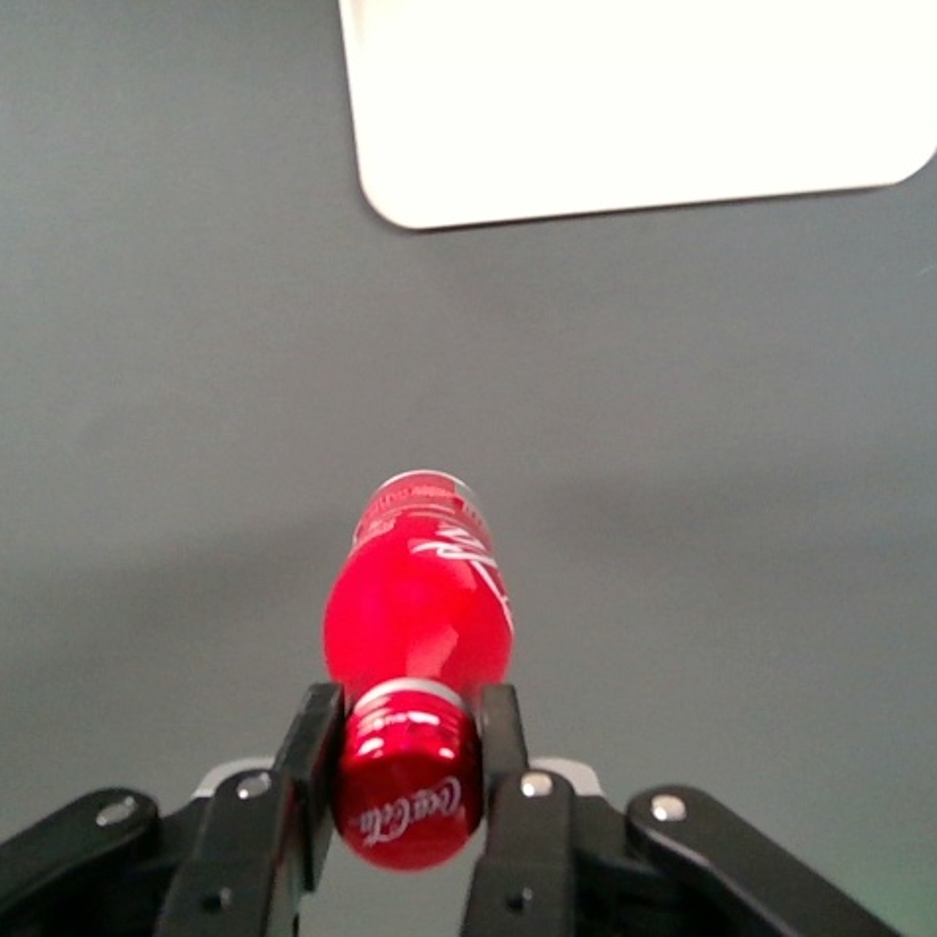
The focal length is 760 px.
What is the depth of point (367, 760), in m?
0.126
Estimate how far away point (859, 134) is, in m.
0.490
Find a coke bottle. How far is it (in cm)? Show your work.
Position in the image: (416, 623)
Endpoints: (332, 675), (507, 664)
Size in the image = sqrt((507 - 332)^2 + (675 - 664)^2) = 175 px
True size ≈ 4.0 cm
Distance from the camera = focal length * true size / size in the image = 760 * 4.0 / 175 = 17.4 cm
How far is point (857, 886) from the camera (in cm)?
62.4
